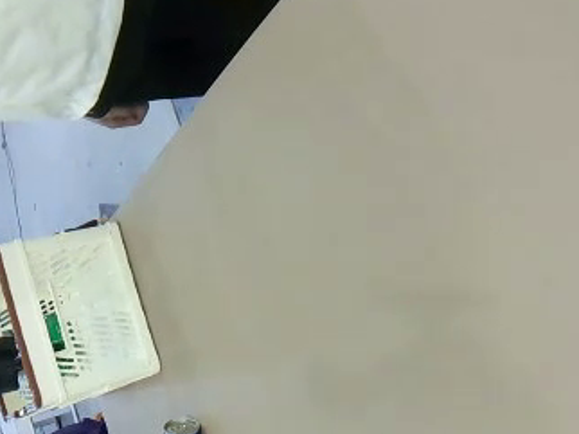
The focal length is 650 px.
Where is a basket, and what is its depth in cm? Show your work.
Position in the image: (72, 294)
Edge pixels: (56, 237), (101, 392)
Span in pixels = sqrt((101 - 56)^2 + (392 - 237)^2) = 161 px
True span ≈ 25.1 cm
Depth = focal length * true span / span in pixels = 650 * 25.1 / 161 = 101.3 cm
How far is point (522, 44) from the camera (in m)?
0.374
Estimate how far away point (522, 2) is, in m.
0.363
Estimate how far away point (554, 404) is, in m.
0.417
